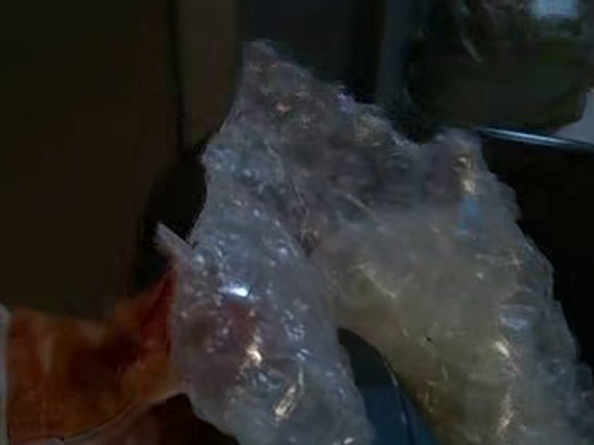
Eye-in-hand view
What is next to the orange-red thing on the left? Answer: The crumpled, see-through bubble wrap is next to it.
Compare the depth of the spot at pixel (x=385, y=378) and the spot at pixel (x=321, y=246). Which is farther? Answer: the spot at pixel (x=321, y=246)
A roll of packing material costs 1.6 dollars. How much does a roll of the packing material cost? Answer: 1.6 dollars
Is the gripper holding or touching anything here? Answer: It's too dark to tell for certain, but crumpled clear plastic is right up close to the camera.
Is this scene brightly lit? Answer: No, the scene is quite dark.
